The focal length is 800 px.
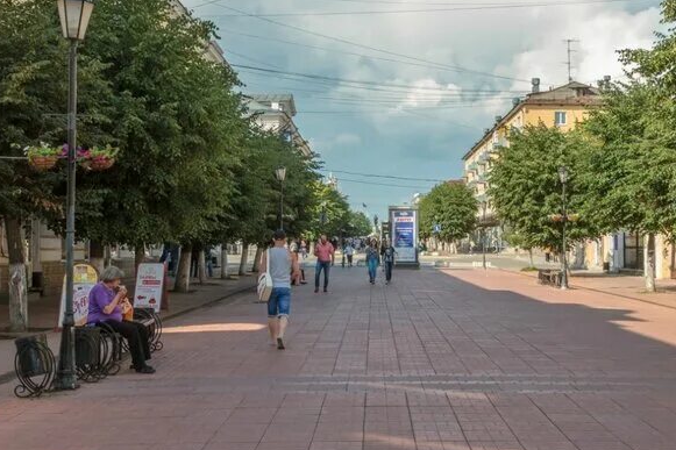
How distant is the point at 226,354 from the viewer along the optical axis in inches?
493

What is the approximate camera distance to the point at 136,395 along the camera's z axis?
30.2 ft

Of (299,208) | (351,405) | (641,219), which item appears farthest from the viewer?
(299,208)

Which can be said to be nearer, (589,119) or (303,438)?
(303,438)

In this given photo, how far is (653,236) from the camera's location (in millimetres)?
27877

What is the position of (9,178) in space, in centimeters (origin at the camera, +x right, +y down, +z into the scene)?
(-561, -81, 1393)

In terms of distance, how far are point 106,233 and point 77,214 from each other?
4.01 ft

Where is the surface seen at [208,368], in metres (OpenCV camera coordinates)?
(-1.77, 1.96, 11.13)

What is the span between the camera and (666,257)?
37870 millimetres

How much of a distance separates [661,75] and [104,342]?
1275cm

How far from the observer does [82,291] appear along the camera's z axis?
44.7 ft

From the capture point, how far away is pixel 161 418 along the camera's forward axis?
794 cm

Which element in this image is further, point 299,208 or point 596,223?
point 299,208

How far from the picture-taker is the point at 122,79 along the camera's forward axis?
1658 cm

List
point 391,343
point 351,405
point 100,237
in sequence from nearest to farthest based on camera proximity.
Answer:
point 351,405
point 391,343
point 100,237

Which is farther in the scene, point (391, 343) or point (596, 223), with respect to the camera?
point (596, 223)

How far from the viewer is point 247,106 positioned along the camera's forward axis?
29.4 m

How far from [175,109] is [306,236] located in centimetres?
3319

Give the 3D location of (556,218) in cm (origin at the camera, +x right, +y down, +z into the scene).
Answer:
(929, -29, 3339)

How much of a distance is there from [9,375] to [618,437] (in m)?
7.79

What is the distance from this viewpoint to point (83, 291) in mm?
13626

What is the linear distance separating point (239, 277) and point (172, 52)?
24118 millimetres

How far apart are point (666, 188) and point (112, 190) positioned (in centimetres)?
1645
